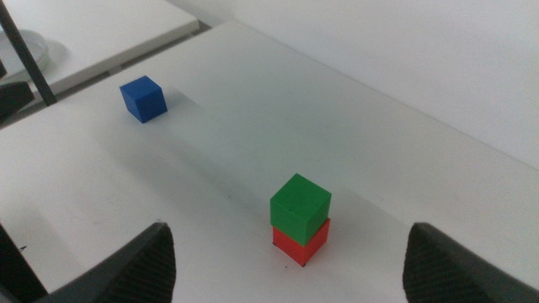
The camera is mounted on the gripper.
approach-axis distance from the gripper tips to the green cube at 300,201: 269 millimetres
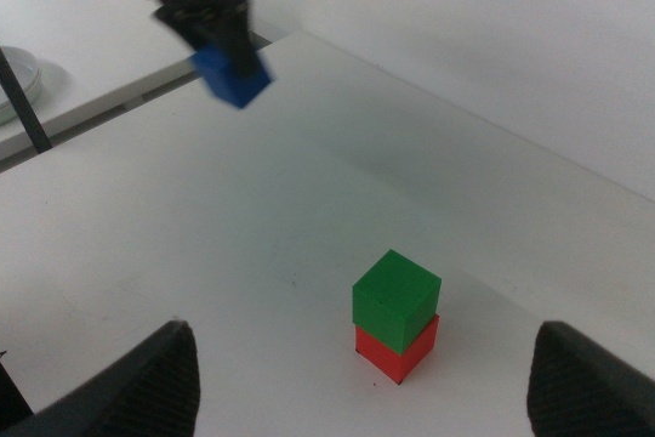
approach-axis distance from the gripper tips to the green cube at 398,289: 270 millimetres
